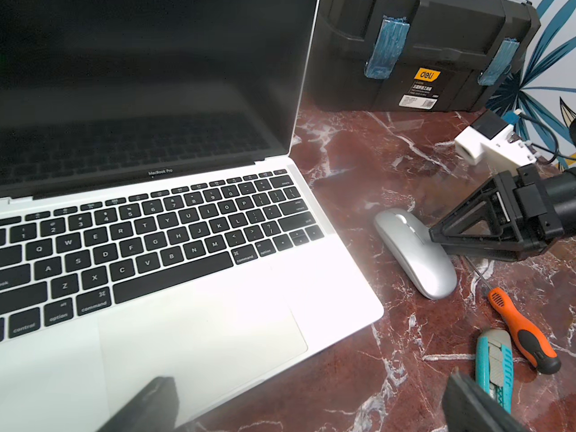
Query: Give the straight-line distance between the teal utility knife and the tool tip. I need it in centimeters.
Result: 26.1 centimeters
Query: The gripper tips — how far from the orange screwdriver? I need it in centimeters.
Result: 30.3 centimeters
Query: Is the target, the laptop, left or right of where the fingers are?
Result: left
Query: Distance, please: fingertips to the white mouse. I need it in centimeters.
Result: 26.0 centimeters
Query: In the image, to point at the laptop, up or down for the end effector?
Result: up
Query: What's the along-axis gap between the gripper tips and the laptop? I need it in centimeters.
Result: 18.5 centimeters
